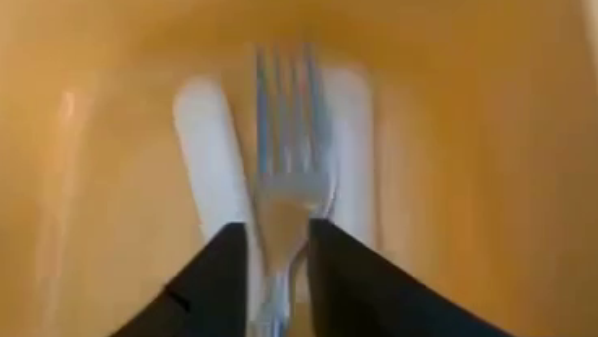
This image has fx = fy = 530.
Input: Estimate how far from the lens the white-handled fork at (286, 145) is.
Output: It's roughly 14.4 cm from the lens.
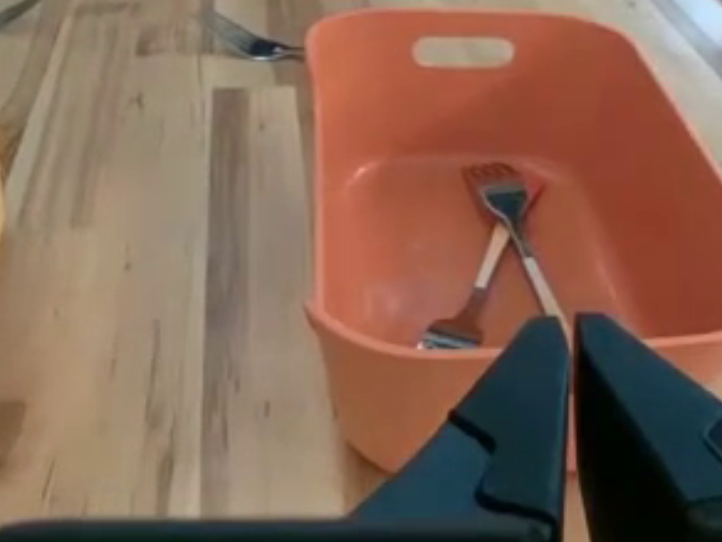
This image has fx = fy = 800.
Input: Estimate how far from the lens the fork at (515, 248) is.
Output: It's roughly 34.7 cm from the lens.
